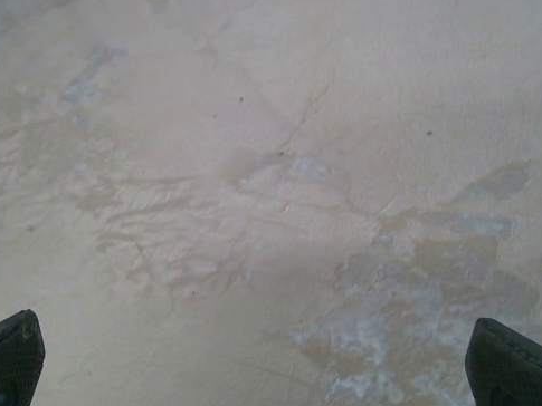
For this image, is point (245, 46) less than 17 cm away from the camera? (yes/no)
No.
Point (219, 322): more than 40 cm from the lens or not? (yes/no)
No.
Give me the depth of point (311, 42). (Unit: cm) Leave out the unit.
25.4
depth from camera for point (483, 211)
(Unit: cm) Leave out the unit.
17.5
I'm trying to tell which is farther from the camera, point (114, 65) or point (21, 208).
point (114, 65)
Along the viewing direction, how far away is point (140, 195), in cm? Leave out the unit.
20.8
If you measured straight from point (245, 46) to point (140, 195) with a ruler, what would you get, in cm? Leave out the unit.
11.7
